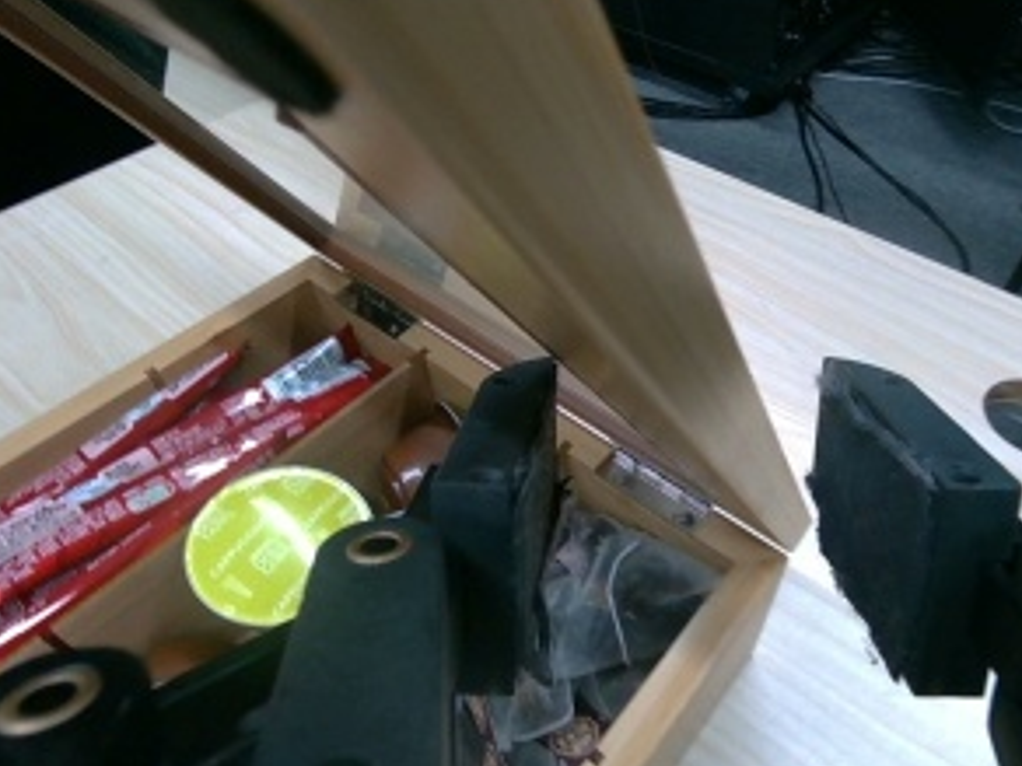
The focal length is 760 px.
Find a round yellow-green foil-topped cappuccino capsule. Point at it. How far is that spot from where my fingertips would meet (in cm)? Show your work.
Where the fingertips would meet: pixel (681, 410), depth ~ 11.2 cm
Round yellow-green foil-topped cappuccino capsule: pixel (264, 522), depth ~ 23.0 cm
Ahead = object depth - fingertip depth = 23.0 - 11.2 = 11.8 cm
Right of the fingertips ~ -11.7 cm
Down from the fingertips ~ 4.1 cm
Total distance = sqrt(ahead**2 + right**2 + down**2) = sqrt(11.8**2 + (-11.7)**2 + 4.1**2) = 17.1 cm
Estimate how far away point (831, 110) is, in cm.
180.2
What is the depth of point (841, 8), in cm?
188.9
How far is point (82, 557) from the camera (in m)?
0.221
